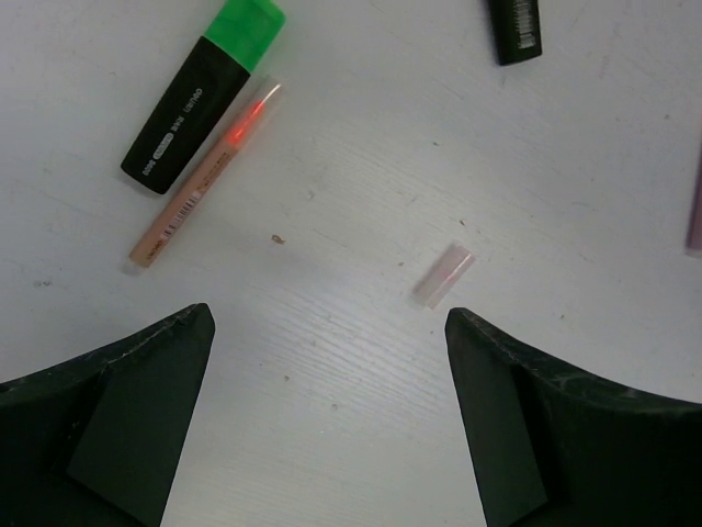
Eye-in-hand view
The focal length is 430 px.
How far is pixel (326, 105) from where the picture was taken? around 22.4 cm
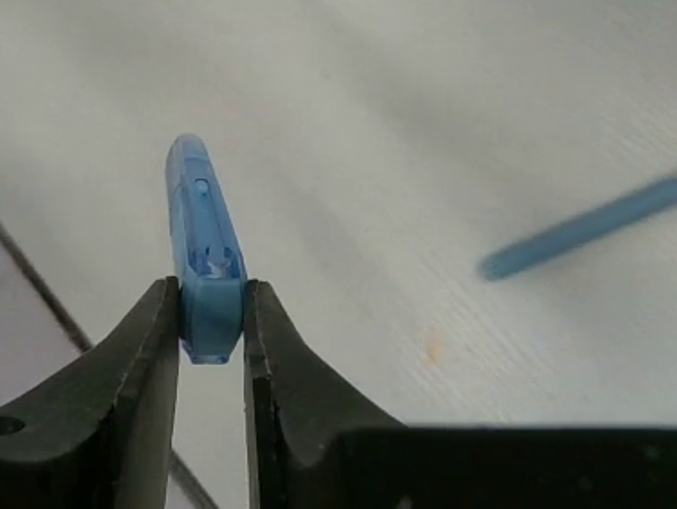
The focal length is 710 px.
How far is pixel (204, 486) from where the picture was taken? around 37.4 cm
